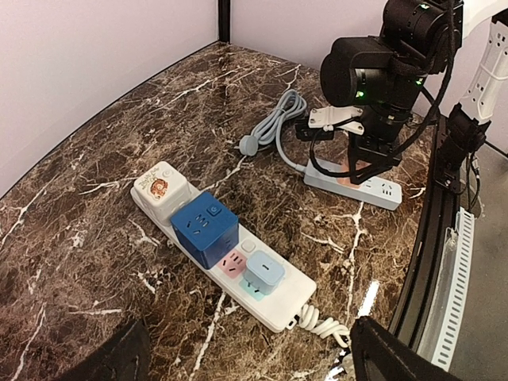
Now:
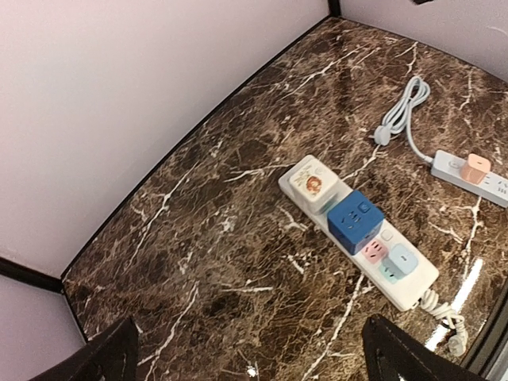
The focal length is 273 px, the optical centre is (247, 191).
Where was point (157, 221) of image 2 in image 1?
[11, 235]
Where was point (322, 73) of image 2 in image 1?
[196, 89]
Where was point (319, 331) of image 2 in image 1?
[178, 360]
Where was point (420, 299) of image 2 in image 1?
[296, 317]
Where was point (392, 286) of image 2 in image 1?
[258, 304]
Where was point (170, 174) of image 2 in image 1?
[29, 186]
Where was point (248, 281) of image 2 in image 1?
[96, 302]
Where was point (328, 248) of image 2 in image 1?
[182, 264]
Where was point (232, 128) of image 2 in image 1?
[95, 141]
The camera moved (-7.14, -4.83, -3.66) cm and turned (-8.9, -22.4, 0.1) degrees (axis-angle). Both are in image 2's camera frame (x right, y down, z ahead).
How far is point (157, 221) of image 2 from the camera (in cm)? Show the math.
In image 1: (11, 235)
Lens distortion: too large to triangulate
Estimated depth ≈ 54.4 cm
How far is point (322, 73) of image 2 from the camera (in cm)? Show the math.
In image 1: (196, 89)
Lens distortion: too large to triangulate
Estimated depth ≈ 61.0 cm
